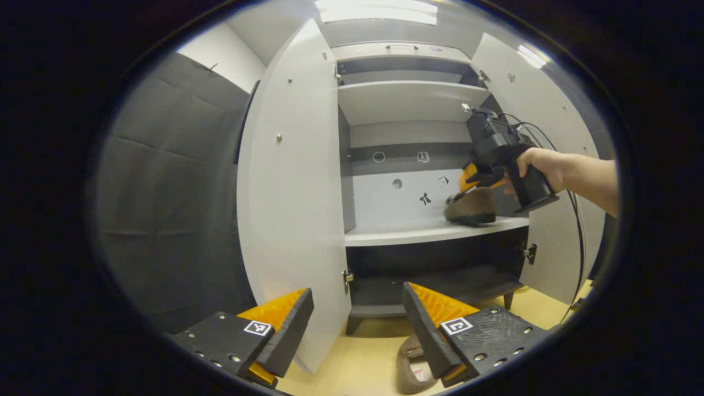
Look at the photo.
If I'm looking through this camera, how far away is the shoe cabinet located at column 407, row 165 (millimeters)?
About 605 mm from the camera.
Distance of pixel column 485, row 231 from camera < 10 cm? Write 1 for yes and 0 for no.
0
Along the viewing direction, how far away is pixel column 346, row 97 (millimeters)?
Estimated at 464 mm.
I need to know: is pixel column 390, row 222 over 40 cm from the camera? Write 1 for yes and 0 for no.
1
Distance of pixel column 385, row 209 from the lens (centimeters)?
Around 60.9 cm.
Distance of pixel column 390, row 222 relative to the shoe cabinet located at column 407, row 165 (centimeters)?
About 24.1 cm.
